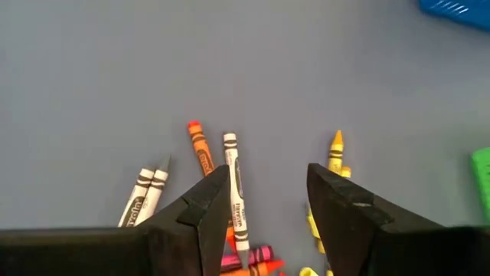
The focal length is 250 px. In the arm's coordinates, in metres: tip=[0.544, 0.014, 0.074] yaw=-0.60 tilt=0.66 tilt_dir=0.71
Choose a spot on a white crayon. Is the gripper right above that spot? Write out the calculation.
White crayon: pixel (239, 218)
Where the gripper would land: (241, 190)
Error right in the picture ≈ -0.001 m
Error up in the picture ≈ -0.019 m
Picture right, in the arm's axes = (cos(yaw), sin(yaw)) = (cos(-0.60), sin(-0.60)) = (0.825, -0.565)
Picture up, in the arm's axes = (-sin(yaw), cos(yaw)) = (0.565, 0.825)
Move = error right × picture right + error up × picture up = -0.001 × (0.825, -0.565) + (-0.019) × (0.565, 0.825) = (-0.012, -0.015) m
Target = tip + move = (0.544, 0.014) + (-0.012, -0.015) = (0.532, -0.001) m
Distance to move = √((-0.012)² + (-0.015)²) = 0.019 m
Lined up (within 0.02 m)? 0.019 < 0.02, so yes
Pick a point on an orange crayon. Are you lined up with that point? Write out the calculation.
Orange crayon: pixel (201, 149)
Where the gripper would land: (241, 190)
Error right in the picture ≈ -0.028 m
Error up in the picture ≈ 0.027 m
Picture right, in the arm's axes = (cos(yaw), sin(yaw)) = (cos(-0.60), sin(-0.60)) = (0.825, -0.565)
Picture up, in the arm's axes = (-sin(yaw), cos(yaw)) = (0.565, 0.825)
Move = error right × picture right + error up × picture up = -0.028 × (0.825, -0.565) + 0.027 × (0.565, 0.825) = (-0.008, 0.038) m
Target = tip + move = (0.544, 0.014) + (-0.008, 0.038) = (0.536, 0.052) m
Distance to move = √((-0.008)² + 0.038²) = 0.039 m
Lined up (within 0.02 m)? 0.039 ≥ 0.02, so no
